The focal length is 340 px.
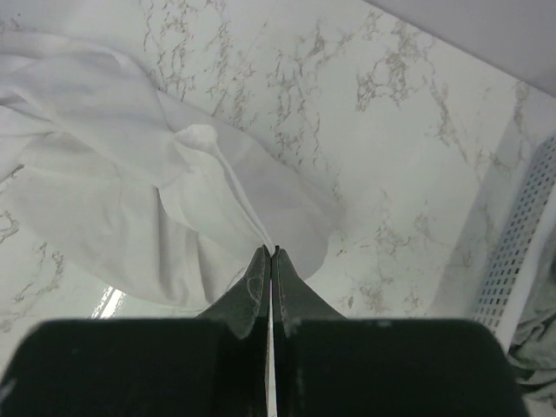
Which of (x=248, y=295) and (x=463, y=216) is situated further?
(x=463, y=216)

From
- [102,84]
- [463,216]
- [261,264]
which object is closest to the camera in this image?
[261,264]

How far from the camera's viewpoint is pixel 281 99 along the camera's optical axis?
40.5 cm

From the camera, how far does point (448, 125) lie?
41.0cm

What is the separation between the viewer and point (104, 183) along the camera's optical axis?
380 mm

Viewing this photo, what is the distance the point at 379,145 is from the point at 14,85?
0.399m

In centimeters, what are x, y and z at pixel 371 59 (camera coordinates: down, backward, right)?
(-18.5, -41.8, 11.7)

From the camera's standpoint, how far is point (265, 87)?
406mm

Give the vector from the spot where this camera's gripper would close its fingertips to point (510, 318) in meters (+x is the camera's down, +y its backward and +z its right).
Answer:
(0.069, -0.128, 0.194)

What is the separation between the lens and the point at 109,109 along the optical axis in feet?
1.142

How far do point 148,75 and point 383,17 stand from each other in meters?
0.301

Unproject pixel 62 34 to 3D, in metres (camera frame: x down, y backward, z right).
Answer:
(-0.210, -0.402, -0.256)

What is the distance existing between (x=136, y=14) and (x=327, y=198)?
32.3 cm

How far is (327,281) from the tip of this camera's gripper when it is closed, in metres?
0.243

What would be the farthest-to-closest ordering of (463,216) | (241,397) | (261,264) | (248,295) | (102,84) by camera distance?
(463,216) → (102,84) → (261,264) → (248,295) → (241,397)

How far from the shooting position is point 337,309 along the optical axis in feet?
1.226

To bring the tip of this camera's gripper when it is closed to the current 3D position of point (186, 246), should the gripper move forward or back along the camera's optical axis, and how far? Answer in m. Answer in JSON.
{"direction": "forward", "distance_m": 0.226}

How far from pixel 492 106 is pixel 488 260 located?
0.623 feet

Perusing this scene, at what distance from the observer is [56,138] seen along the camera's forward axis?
37.1 cm

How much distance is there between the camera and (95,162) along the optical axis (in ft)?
1.245

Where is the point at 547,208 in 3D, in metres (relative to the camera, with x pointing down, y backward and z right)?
(-0.001, -0.290, 0.234)

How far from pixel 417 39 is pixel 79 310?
50.9 cm

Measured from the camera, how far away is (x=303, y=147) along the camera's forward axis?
0.398 meters

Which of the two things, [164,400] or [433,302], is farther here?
[433,302]

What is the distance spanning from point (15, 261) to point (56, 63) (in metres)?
0.218

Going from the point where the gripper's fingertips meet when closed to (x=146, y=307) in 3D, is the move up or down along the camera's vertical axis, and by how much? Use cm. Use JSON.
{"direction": "down", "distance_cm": 8.5}

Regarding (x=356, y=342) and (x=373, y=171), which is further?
(x=373, y=171)
